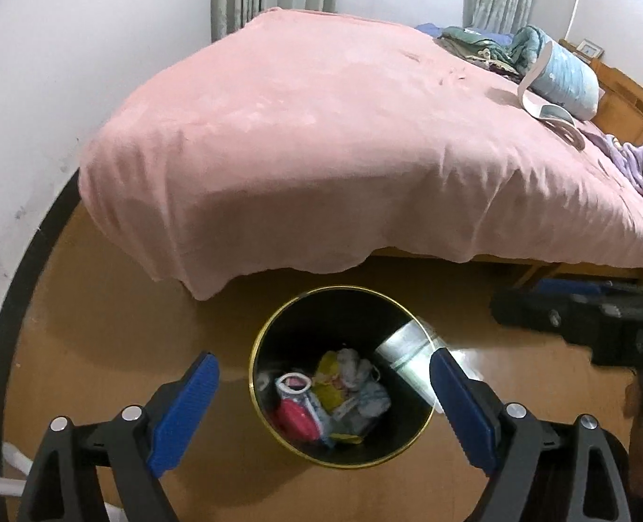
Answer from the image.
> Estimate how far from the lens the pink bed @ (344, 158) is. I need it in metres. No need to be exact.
It's 0.32 m away.
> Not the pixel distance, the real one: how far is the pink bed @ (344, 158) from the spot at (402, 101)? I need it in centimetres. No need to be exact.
Close to 25 cm.
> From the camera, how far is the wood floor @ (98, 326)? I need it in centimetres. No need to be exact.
Roughly 56 cm from the viewpoint.
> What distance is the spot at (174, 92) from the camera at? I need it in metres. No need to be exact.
It's roughly 0.39 m from the lens.
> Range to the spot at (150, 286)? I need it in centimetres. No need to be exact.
Close to 65 cm.
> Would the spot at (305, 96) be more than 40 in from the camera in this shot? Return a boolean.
false
